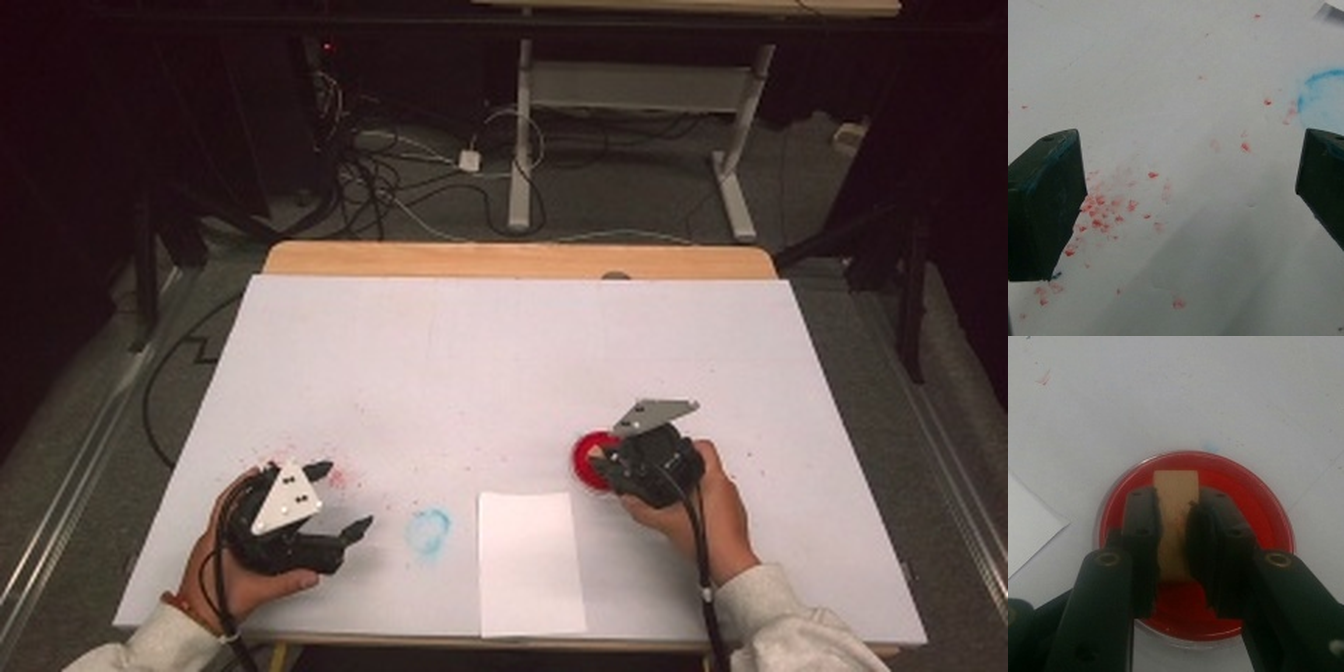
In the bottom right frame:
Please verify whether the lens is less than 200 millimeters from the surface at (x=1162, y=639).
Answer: yes
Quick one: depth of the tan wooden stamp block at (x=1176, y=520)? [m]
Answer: 0.095
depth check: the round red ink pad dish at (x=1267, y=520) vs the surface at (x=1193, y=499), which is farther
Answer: round red ink pad dish at (x=1267, y=520)
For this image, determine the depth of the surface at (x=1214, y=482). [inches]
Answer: 5.1
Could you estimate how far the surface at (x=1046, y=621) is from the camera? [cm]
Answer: 6.2
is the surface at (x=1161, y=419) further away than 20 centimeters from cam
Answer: no
